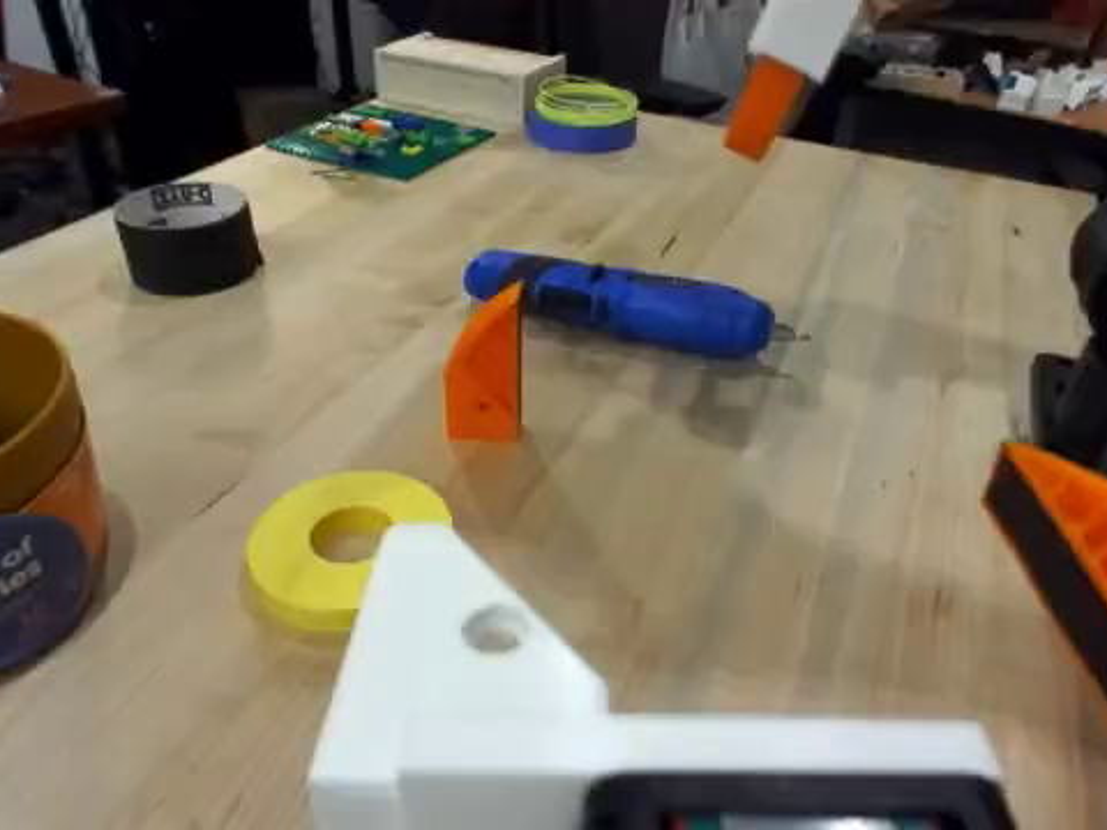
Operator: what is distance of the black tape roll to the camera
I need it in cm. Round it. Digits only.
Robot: 55
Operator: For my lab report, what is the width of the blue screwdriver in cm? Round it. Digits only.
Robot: 4
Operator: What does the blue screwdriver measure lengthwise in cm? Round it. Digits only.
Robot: 21
